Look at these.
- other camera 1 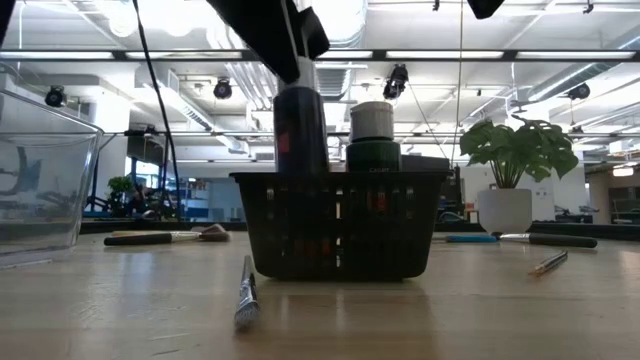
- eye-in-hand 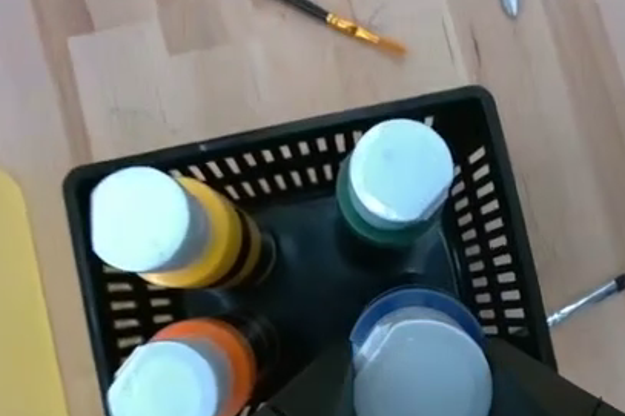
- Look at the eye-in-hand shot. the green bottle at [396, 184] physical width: 3 cm
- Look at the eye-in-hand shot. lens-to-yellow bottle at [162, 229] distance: 12 cm
